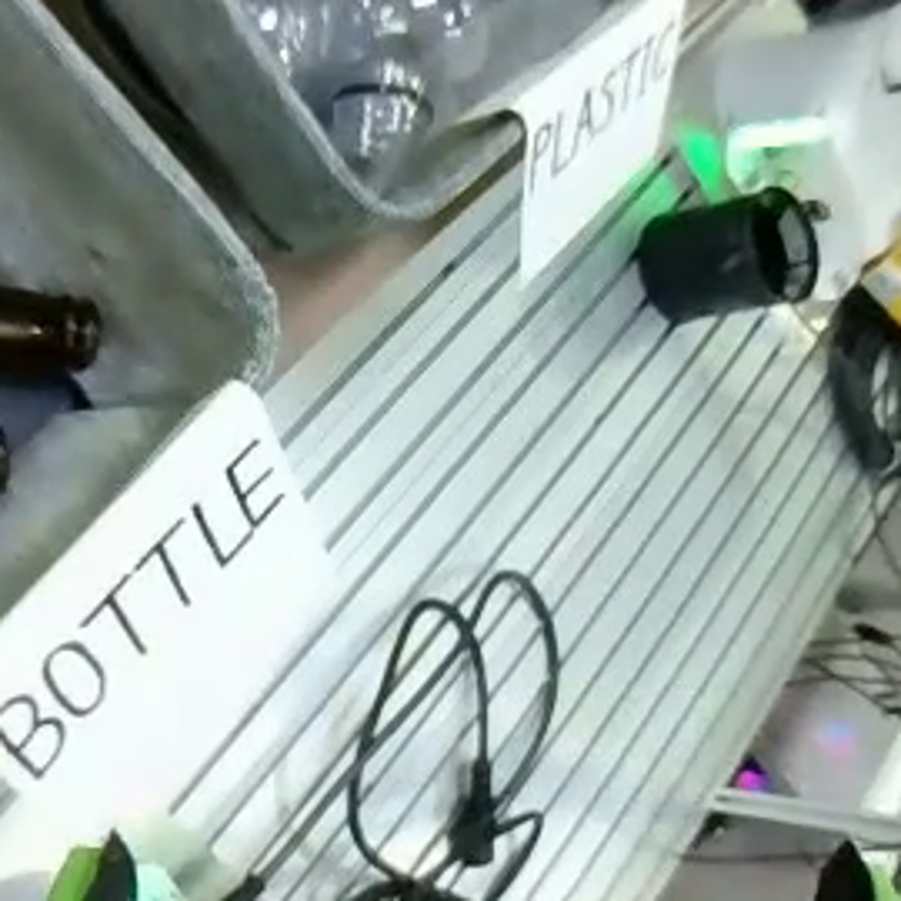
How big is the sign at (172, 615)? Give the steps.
True size ≈ 12.8 cm
Opposite edges: (10, 786), (298, 484)
Apparent size = √((298 − 10)² + (786 − 484)²) = 417 px
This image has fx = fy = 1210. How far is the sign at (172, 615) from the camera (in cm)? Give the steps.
Depth = focal length × true size / apparent size = 1210 × 12.8 / 417 = 37.1 cm
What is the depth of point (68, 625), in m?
0.325
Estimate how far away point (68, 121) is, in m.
0.350
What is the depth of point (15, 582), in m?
0.383
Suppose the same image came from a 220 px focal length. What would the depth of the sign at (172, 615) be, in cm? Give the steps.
Depth = focal length × true size / apparent size = 220 × 12.8 / 417 = 6.8 cm
